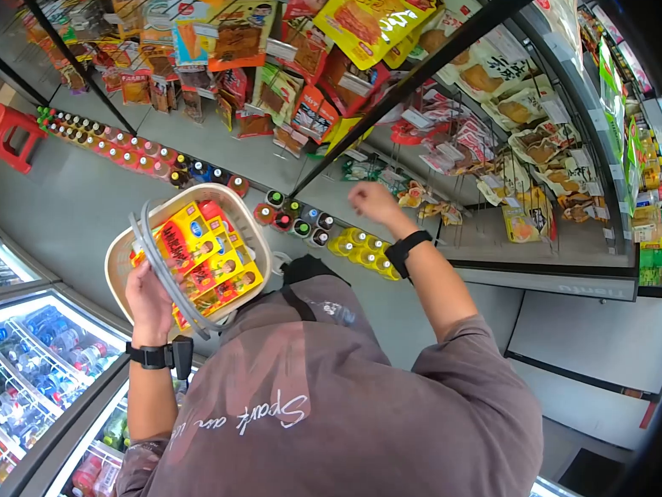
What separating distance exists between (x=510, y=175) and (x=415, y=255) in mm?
638

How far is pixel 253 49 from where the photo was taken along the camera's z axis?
56.5 centimetres

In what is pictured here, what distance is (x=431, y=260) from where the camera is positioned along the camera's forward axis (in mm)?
412

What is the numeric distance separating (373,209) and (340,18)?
1.331ft

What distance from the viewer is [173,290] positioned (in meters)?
0.38

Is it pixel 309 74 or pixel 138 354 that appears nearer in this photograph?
pixel 138 354

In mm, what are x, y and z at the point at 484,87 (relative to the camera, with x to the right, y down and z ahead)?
(398, -388, 469)

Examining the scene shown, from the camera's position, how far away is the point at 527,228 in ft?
3.11

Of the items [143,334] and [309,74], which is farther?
[309,74]

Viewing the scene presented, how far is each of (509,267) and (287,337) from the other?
1.17 metres

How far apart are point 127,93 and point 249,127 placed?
2.420 ft

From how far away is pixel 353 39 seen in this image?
15.68 inches

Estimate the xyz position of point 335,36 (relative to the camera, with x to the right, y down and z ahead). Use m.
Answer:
(0.025, -0.441, 0.413)

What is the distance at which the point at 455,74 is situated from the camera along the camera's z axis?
0.45 m

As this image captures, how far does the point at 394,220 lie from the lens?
45.9 cm

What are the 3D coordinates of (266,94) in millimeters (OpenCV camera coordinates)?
(-221, -567, 817)

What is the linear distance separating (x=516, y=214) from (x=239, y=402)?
1213 millimetres

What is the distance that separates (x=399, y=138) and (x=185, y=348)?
82.1cm

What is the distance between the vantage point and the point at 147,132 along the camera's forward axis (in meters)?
0.99

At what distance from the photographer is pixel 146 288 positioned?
312mm
